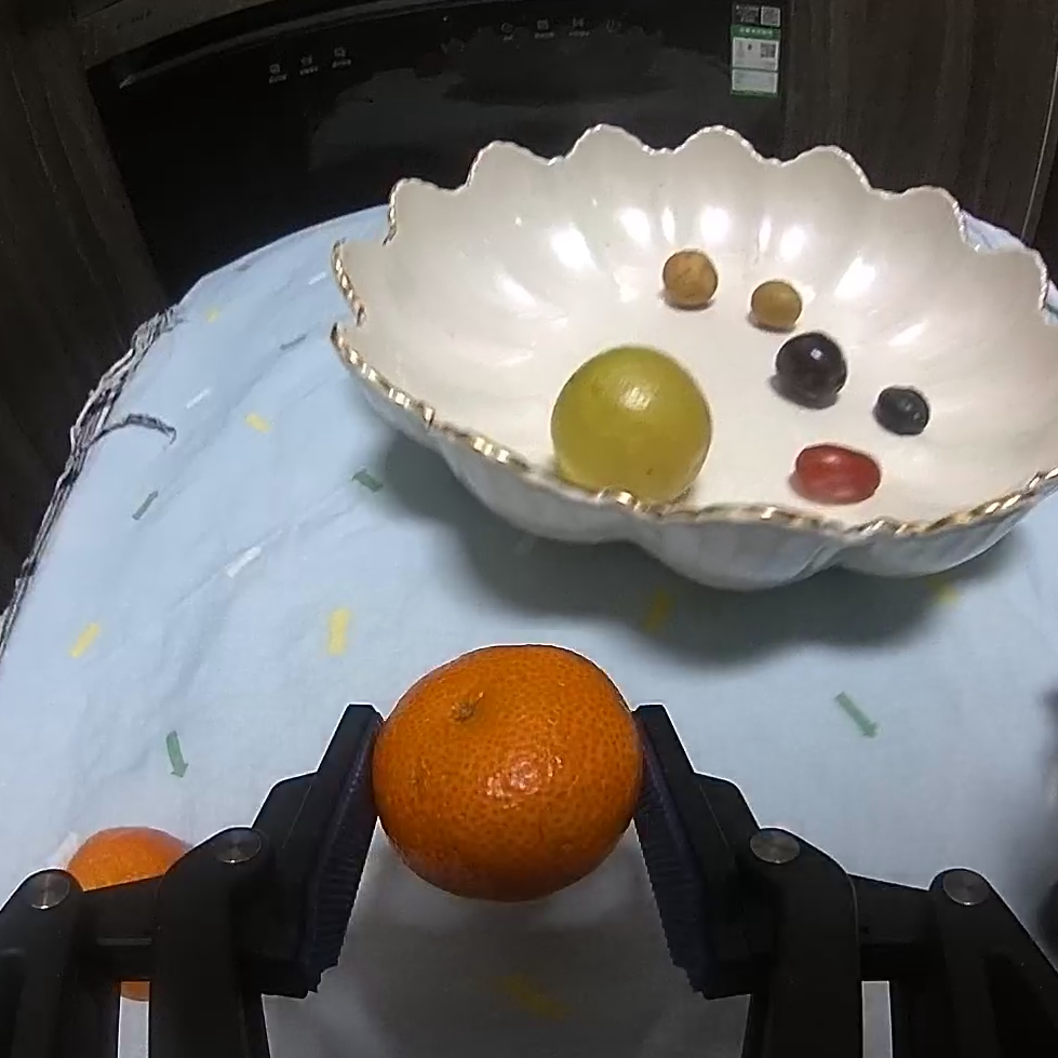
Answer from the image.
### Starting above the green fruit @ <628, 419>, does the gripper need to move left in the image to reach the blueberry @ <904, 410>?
no

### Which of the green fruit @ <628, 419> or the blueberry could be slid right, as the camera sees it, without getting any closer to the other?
the blueberry

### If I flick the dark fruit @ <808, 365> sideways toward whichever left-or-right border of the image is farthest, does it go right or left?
left

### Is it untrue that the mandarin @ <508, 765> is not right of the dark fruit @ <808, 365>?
no

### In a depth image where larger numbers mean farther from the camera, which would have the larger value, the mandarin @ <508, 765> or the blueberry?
the blueberry

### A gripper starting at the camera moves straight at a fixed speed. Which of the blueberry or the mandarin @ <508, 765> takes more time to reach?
the blueberry

